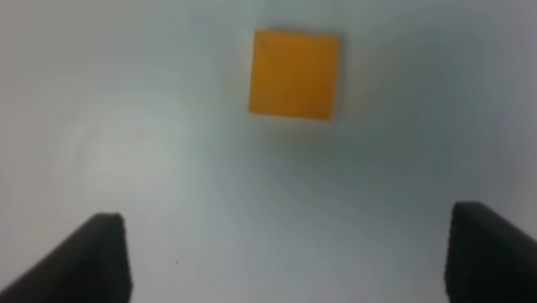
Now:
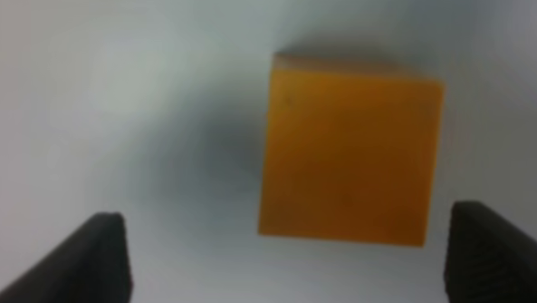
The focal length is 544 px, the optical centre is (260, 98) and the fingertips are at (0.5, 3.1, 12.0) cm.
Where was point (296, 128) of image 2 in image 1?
[267, 58]
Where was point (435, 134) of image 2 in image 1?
[335, 62]
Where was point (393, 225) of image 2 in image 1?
[314, 108]
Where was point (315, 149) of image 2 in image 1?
[277, 69]
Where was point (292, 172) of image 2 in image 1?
[266, 80]
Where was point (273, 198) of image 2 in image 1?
[256, 93]
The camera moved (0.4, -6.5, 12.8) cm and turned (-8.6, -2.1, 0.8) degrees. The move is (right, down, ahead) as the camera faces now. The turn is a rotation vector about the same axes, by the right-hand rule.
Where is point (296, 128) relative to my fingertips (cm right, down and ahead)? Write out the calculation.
In image 1: (267, 58)
Lens distortion: small
Without the rotation = (267, 58) rotated by (8.6, 2.1, -0.8) degrees = (286, -26)
Disparity in y = -26 − 128 = -154 px
Pixels from centre = -26 − 98 = -124 px
Depth = (focal length × move down − pixels from centre × move ahead) / disparity = (544 × (-6.5) − (-124) × 12.8) / (-154) = (-3536 − (-1587.2)) / (-154) = -1948.8 / (-154) = 12.7 cm
Right of the camera = (x − centre x) × depth / focal length = (296 − 260) × 12.7 / 544 = 0.8 cm
Down from the camera = (y − centre y) × depth / focal length = (128 − 98) × 12.7 / 544 = 0.7 cm
From the fingertips = (right, down, depth) − fingertips = (0.8, 0.7, 12.7) − (0.5, 3.1, 12.0) = (0.3, -2.4, 0.7) cm
Would the fingertips close on that exact spot? no
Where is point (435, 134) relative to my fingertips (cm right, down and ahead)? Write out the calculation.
In image 1: (335, 62)
Lens distortion: small
Without the rotation = (335, 62) rotated by (8.6, 2.1, -0.8) degrees = (356, -23)
Disparity in y = -23 − 134 = -157 px
Pixels from centre = -23 − 98 = -121 px
Depth = (focal length × move down − pixels from centre × move ahead) / disparity = (544 × (-6.5) − (-121) × 12.8) / (-157) = (-3536 − (-1548.8)) / (-157) = -1987.2 / (-157) = 12.7 cm
Right of the camera = (x − centre x) × depth / focal length = (435 − 260) × 12.7 / 544 = 4.1 cm
Down from the camera = (y − centre y) × depth / focal length = (134 − 98) × 12.7 / 544 = 0.8 cm
From the fingertips = (right, down, depth) − fingertips = (4.1, 0.8, 12.7) − (0.5, 3.1, 12.0) = (3.6, -2.3, 0.7) cm
Would the fingertips close on that exact spot? no
